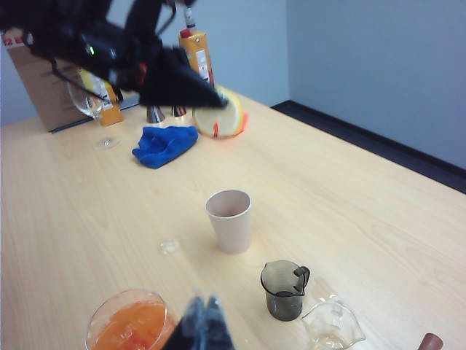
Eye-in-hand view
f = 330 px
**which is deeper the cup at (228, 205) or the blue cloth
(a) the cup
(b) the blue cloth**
b

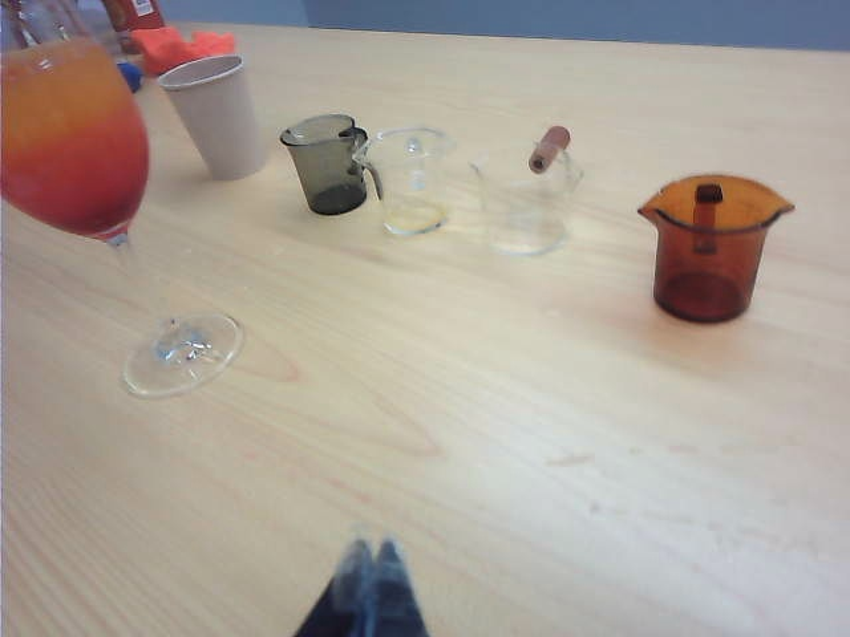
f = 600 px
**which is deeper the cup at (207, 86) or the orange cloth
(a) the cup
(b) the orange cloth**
b

